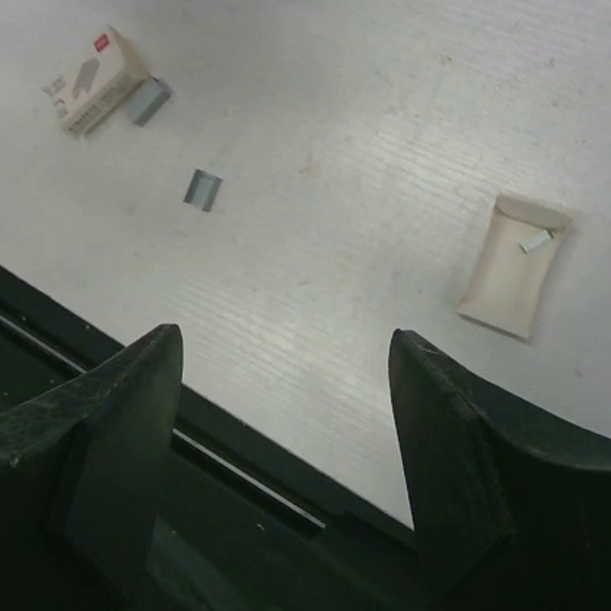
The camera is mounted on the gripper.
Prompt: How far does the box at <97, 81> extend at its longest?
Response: It comes to about 5.5 centimetres.

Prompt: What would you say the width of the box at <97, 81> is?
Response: About 2.8 centimetres, judging by the image.

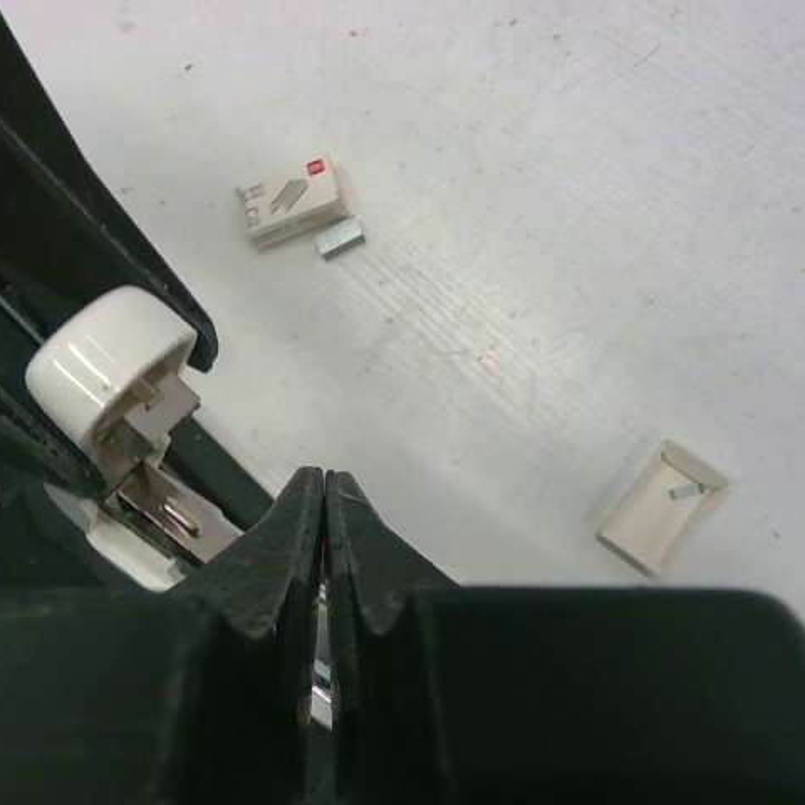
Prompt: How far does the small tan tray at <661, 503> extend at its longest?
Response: It comes to about 5.5 centimetres.

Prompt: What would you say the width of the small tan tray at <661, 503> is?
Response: About 3.2 centimetres, judging by the image.

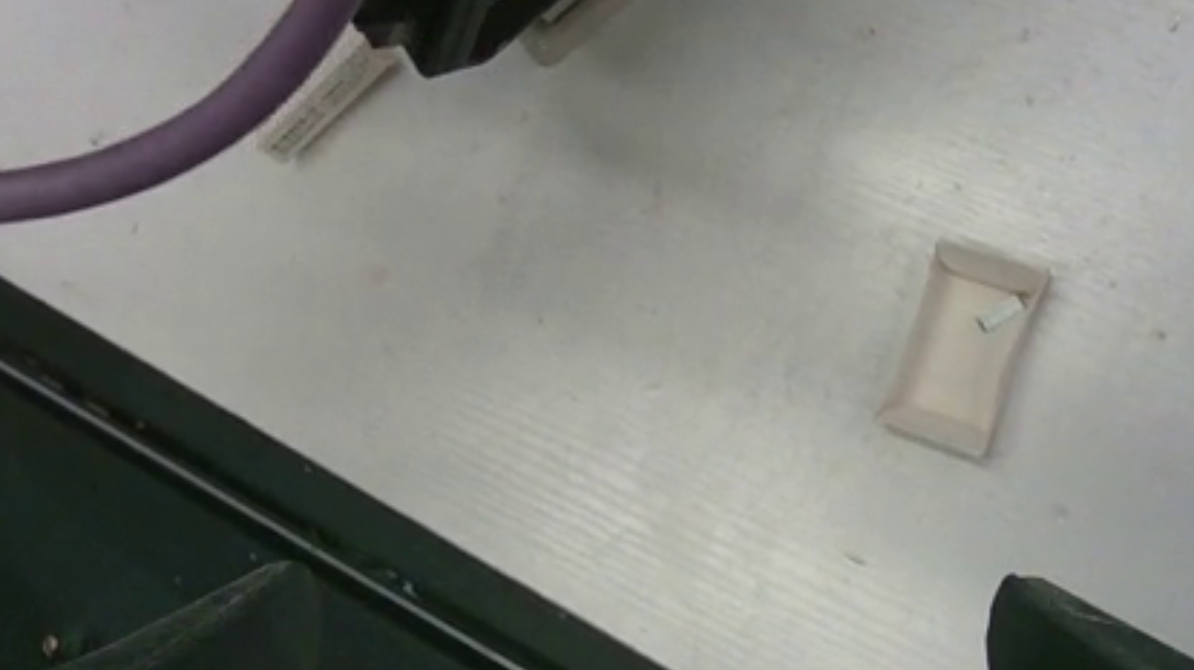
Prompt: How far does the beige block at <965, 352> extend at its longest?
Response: It comes to about 5.3 centimetres.

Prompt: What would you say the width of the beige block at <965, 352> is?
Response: About 2.9 centimetres, judging by the image.

